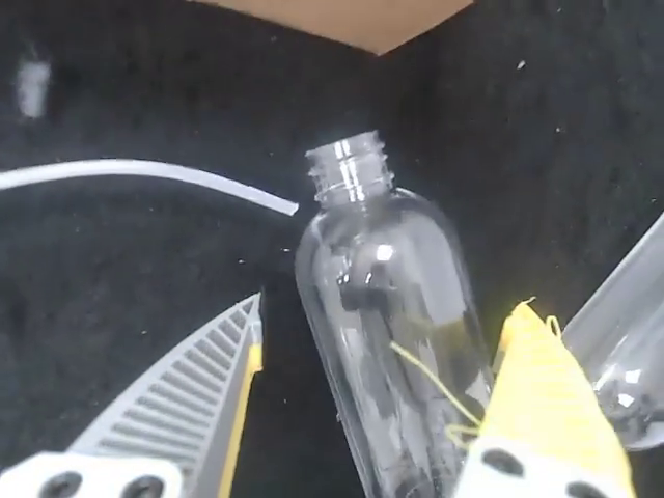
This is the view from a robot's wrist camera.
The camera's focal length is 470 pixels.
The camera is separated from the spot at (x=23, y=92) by 14.0 cm.
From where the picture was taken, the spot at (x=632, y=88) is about 21.5 cm away.
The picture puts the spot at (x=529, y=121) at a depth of 19.6 cm.
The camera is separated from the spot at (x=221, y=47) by 15.9 cm.
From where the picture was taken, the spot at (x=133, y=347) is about 14.3 cm away.
